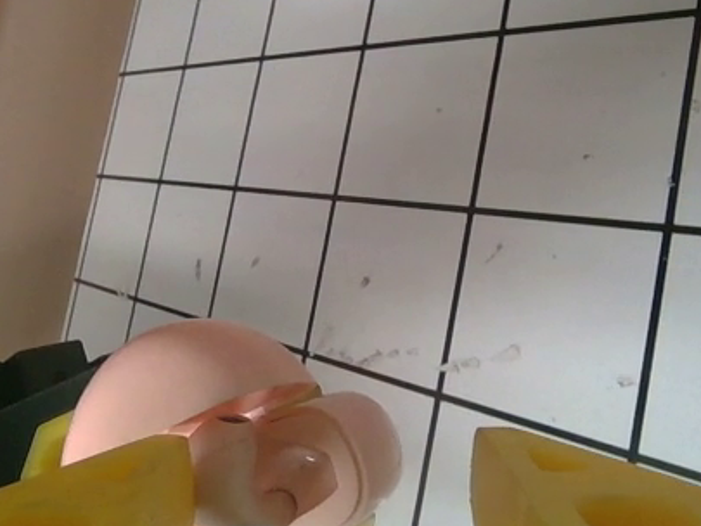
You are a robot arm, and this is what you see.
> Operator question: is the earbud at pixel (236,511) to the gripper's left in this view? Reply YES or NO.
YES
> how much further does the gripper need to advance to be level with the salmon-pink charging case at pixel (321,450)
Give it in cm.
For the fingertips to be even with the salmon-pink charging case, the arm must advance 0.8 centimeters.
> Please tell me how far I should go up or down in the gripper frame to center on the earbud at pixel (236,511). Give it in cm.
In the eye-in-hand camera, the up/down gap between the gripper's aim and the earbud at pixel (236,511) is 0.8 centimeters down.
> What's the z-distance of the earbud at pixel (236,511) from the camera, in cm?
Along the camera's viewing axis, the earbud at pixel (236,511) is 9.6 centimeters out.
